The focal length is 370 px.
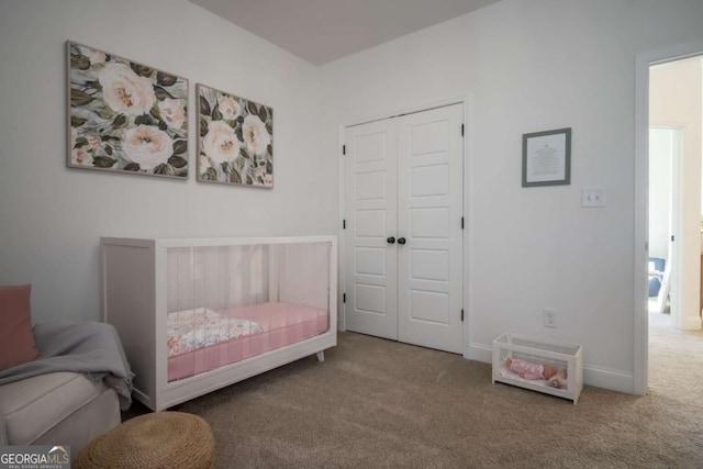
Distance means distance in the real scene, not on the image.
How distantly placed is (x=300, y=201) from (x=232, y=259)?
1397 mm

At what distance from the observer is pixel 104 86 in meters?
2.05

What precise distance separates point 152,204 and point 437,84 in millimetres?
2210

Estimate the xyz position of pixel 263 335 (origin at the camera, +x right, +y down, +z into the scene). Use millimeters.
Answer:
(-522, 597, 2166)

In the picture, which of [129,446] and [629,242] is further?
[629,242]

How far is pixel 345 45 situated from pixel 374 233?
1614mm

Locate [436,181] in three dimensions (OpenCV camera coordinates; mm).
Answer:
(661, -409, 2848)

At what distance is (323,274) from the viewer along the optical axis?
2555mm

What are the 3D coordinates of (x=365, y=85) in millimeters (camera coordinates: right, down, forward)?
(121, -1318, 3234)

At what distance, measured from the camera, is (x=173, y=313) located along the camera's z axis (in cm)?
175

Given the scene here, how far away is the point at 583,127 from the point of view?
224 cm

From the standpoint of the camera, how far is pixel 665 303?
404 centimetres

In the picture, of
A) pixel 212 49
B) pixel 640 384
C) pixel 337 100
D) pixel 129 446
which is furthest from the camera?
pixel 337 100

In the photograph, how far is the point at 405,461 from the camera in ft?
4.80

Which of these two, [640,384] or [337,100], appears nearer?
[640,384]

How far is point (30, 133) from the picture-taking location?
183 cm

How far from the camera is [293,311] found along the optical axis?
2.41 m

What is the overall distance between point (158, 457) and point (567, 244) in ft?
7.75

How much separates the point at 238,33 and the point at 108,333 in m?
2.30

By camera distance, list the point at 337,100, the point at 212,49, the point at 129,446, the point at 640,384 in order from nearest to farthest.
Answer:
the point at 129,446
the point at 640,384
the point at 212,49
the point at 337,100

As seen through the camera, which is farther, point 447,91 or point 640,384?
point 447,91

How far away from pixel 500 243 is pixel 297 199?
174cm

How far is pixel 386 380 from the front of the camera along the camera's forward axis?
2264 millimetres
